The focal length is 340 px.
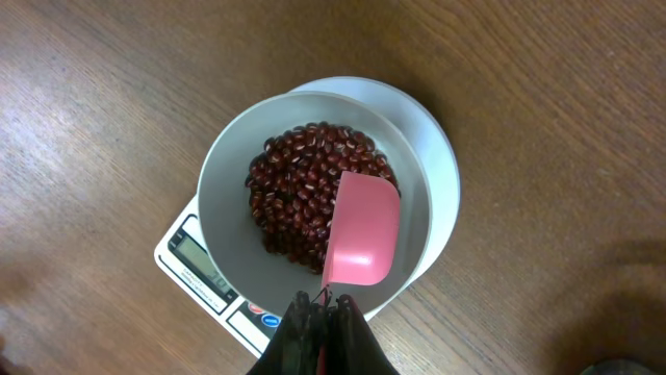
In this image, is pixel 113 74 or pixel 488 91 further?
pixel 113 74

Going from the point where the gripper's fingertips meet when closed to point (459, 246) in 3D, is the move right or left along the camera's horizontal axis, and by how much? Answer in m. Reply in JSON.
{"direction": "right", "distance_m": 0.095}

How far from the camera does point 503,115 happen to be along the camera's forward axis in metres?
0.228

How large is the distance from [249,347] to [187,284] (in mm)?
70

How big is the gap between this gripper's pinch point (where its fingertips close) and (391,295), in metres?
0.083

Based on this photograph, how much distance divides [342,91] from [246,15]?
0.103m

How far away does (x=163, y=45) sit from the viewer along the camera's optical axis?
0.253m

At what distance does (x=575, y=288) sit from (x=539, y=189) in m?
0.078

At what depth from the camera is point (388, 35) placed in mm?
230

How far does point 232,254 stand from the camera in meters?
0.190

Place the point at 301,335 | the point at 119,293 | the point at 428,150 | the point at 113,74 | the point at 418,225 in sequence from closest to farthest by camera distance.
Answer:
the point at 301,335, the point at 418,225, the point at 428,150, the point at 113,74, the point at 119,293

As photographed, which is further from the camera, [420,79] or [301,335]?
[420,79]

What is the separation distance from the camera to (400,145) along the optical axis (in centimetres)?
16.7

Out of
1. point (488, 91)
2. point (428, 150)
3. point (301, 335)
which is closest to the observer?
point (301, 335)

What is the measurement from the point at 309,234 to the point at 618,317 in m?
0.229

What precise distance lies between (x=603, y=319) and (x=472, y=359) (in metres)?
0.096

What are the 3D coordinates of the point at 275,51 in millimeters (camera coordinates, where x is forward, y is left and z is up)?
(243, 40, 97)

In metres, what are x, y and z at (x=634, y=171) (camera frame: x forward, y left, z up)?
(0.222, -0.202, 0.010)

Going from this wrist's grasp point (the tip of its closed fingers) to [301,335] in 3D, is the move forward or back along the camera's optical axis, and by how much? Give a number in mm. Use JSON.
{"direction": "back", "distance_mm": 28}

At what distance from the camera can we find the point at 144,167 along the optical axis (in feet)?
0.891

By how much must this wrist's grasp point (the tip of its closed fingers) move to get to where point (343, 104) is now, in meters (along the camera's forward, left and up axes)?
(0.072, -0.007, 0.075)

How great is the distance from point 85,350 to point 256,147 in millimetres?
277

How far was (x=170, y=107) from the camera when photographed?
26.0 cm

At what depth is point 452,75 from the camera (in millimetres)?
228

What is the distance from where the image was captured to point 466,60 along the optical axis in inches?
8.89

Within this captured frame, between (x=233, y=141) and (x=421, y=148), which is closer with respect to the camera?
(x=233, y=141)

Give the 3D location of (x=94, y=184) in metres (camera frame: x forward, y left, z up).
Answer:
(0.281, 0.198, 0.002)
